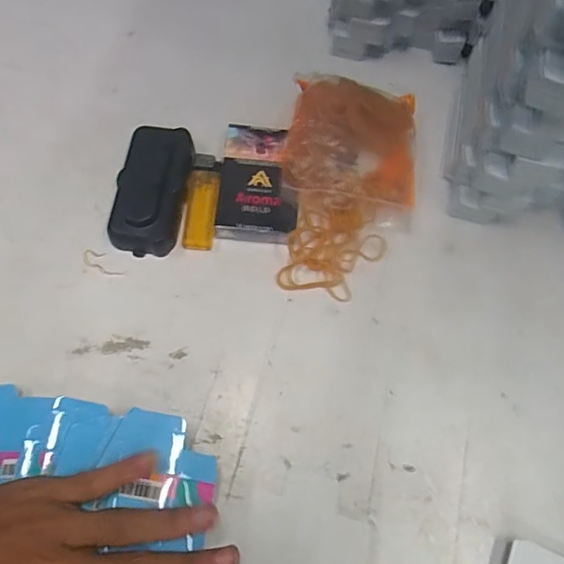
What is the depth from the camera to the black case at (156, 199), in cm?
39.9
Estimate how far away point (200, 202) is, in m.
0.394
